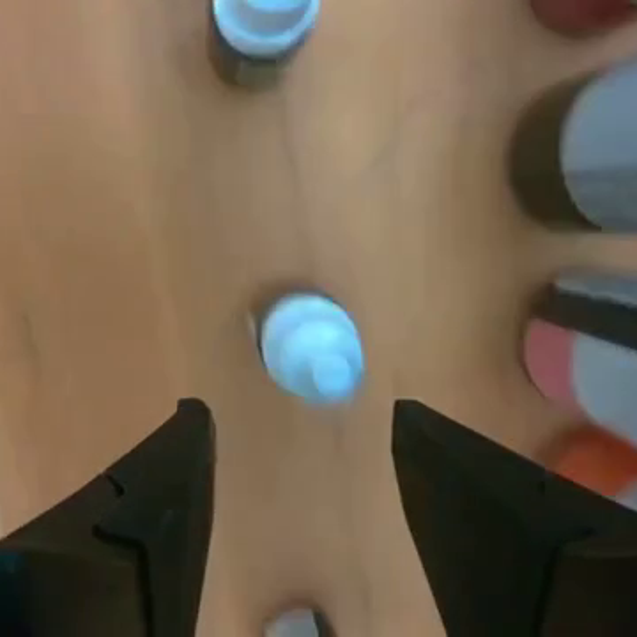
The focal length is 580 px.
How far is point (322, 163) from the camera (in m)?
0.128
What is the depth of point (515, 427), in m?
0.141
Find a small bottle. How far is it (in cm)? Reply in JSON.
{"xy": [260, 27], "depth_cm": 9.2}
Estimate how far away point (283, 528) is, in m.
0.141
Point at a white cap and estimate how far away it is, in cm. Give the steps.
Location: (308, 330)
Edges: (260, 348), (360, 348)
Size in pixels = 360 - 260 = 100 px
Actual size ≈ 2.0 cm
Depth = focal length * actual size / size in pixels = 580 * 2.0 / 100 = 11.6 cm
